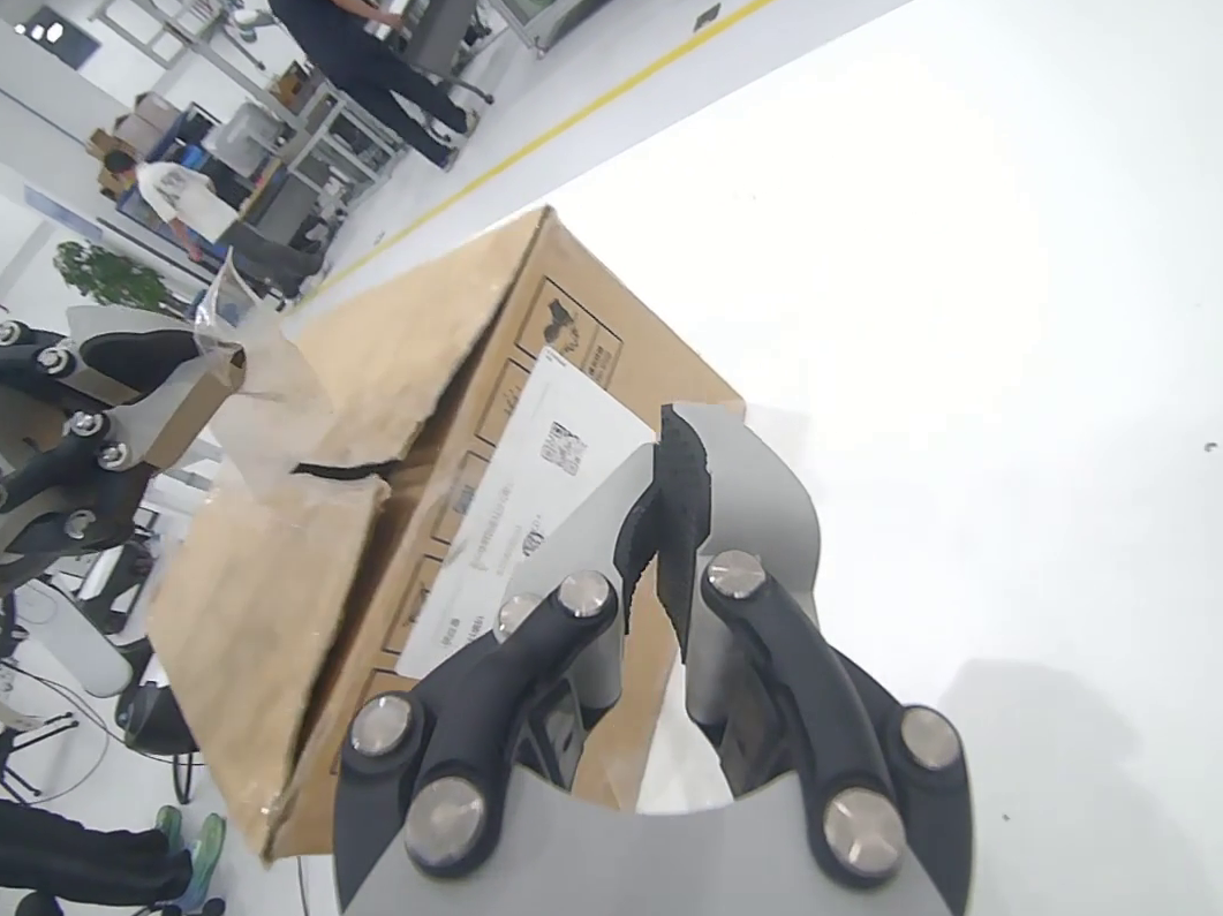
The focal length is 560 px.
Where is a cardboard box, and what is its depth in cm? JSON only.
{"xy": [286, 606], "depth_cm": 19.9}
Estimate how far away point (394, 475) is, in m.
0.200
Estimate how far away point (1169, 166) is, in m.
0.231
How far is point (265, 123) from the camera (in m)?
4.597
